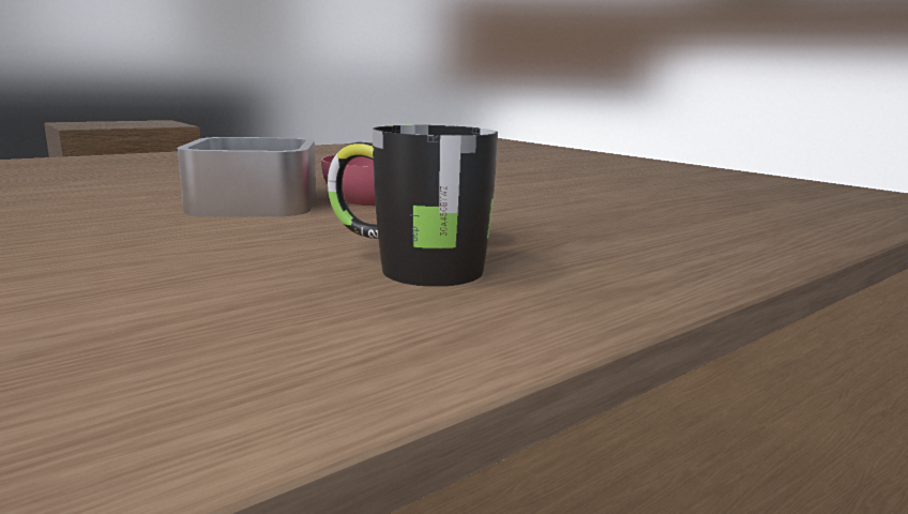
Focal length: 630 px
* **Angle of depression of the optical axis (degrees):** 16
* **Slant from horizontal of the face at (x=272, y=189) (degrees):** 90
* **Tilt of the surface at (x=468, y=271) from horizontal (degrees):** 83
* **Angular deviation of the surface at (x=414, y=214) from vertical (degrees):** 3
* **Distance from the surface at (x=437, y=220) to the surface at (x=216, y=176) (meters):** 0.266
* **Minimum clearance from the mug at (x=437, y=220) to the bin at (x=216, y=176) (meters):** 0.136
